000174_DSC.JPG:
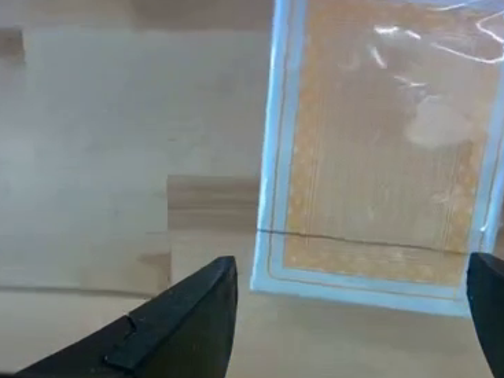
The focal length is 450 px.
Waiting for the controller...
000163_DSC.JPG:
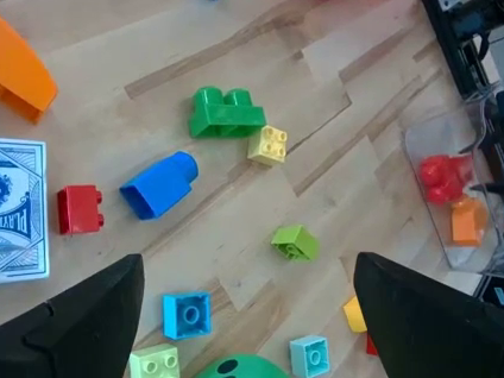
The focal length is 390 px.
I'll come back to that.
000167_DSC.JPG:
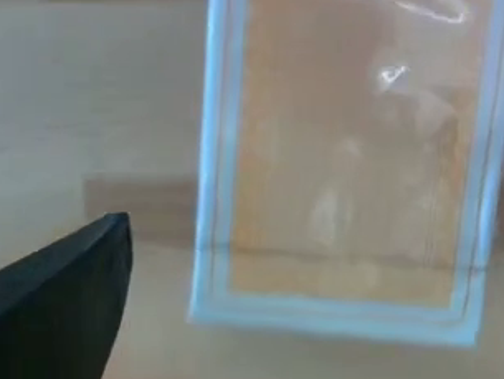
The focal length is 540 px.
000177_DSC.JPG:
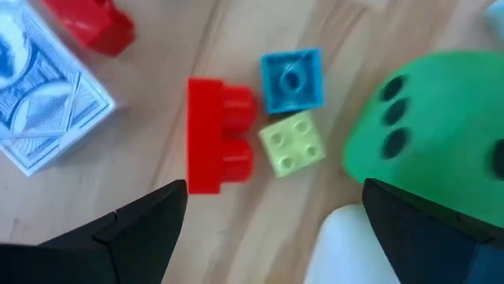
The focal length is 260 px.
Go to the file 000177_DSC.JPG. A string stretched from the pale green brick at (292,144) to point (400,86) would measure 67 mm.
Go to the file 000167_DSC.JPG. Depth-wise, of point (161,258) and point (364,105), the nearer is point (364,105).
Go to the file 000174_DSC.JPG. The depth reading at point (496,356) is 85 mm.
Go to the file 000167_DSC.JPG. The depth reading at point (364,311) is 126 mm.
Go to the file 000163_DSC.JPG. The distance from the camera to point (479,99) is 525 mm.
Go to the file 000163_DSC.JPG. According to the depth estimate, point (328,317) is 418 mm from the camera.
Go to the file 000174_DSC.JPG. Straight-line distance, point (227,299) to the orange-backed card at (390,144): 60 mm.
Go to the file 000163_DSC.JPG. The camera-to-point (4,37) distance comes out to 230 mm.
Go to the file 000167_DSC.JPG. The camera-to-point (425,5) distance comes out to 110 mm.
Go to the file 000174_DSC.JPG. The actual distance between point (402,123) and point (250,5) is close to 57 mm.
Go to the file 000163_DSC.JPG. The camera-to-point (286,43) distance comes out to 436 mm.
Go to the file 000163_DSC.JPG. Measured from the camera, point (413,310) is 83 mm away.
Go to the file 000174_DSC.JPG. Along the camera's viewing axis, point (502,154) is 110 mm out.
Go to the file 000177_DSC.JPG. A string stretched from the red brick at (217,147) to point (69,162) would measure 102 mm.
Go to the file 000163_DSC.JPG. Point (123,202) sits 295 mm from the camera.
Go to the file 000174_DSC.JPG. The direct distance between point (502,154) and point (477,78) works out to 21 mm.
